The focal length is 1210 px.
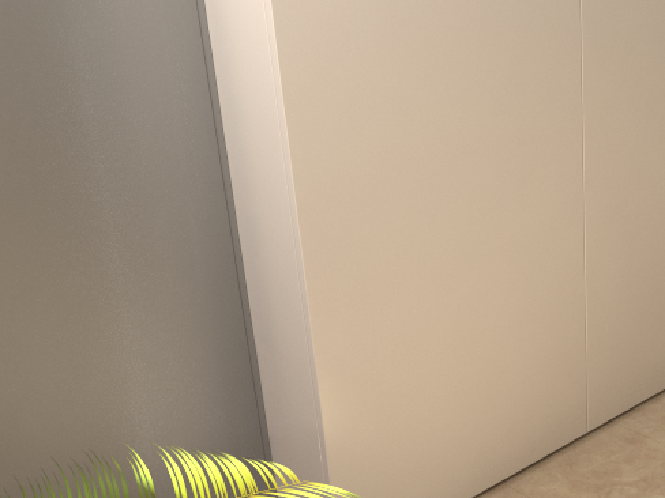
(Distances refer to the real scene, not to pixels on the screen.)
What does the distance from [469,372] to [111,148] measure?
964 mm

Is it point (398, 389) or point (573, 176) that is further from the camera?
point (573, 176)

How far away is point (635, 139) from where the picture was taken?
287cm

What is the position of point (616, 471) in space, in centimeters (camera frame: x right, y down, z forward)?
(69, 54, 288)

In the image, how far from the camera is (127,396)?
237cm

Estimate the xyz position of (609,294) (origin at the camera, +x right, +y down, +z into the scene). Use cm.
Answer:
(69, 11, 295)

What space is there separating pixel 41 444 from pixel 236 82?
767 millimetres

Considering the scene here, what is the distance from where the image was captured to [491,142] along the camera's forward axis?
2.58m

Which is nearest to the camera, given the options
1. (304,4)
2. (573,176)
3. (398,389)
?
(304,4)

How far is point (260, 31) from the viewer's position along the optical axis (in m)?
2.22

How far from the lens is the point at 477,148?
101 inches

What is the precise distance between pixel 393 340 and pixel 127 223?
61 centimetres

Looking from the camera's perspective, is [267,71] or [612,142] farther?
[612,142]

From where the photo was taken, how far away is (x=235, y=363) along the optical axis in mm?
2570

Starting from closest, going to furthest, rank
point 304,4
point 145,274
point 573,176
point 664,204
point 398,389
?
point 304,4
point 145,274
point 398,389
point 573,176
point 664,204

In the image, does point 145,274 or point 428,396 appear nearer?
point 145,274

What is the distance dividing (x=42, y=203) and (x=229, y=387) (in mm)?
625

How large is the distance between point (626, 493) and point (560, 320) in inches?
17.3

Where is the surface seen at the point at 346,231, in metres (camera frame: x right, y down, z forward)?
(0.03, -0.03, 2.39)

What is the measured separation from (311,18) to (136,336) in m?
0.69

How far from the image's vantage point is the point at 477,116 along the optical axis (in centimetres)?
253

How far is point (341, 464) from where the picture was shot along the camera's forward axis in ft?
8.31

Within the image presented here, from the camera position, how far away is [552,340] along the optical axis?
9.39 feet
